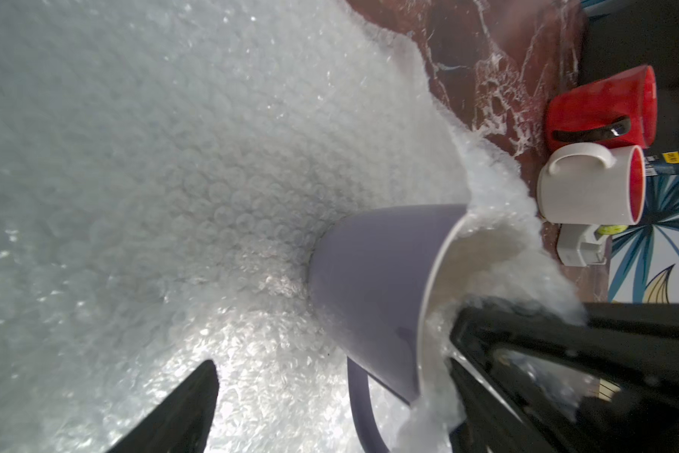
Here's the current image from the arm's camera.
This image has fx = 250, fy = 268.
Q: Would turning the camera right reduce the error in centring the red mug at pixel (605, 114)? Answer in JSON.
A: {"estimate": "yes"}
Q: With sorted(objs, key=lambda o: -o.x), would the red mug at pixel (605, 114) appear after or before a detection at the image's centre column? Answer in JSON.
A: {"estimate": "before"}
